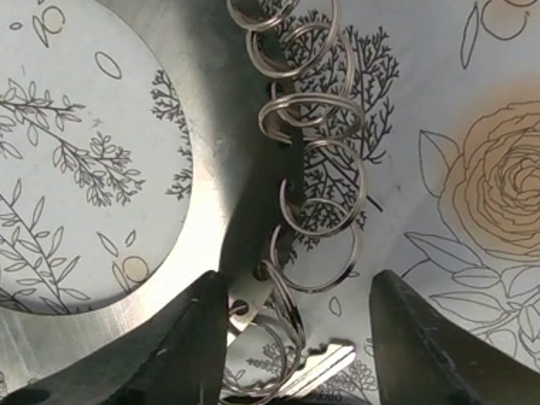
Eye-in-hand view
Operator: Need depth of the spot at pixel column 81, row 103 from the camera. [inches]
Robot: 6.0 in
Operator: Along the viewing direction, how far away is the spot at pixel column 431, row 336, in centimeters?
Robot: 9.7 cm
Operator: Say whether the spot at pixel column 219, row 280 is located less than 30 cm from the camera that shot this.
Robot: yes
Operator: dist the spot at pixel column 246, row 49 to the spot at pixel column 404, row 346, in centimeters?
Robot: 7.5 cm
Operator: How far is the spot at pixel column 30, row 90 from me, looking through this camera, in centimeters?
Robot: 15.4 cm
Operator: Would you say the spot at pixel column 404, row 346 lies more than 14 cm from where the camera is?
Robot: no
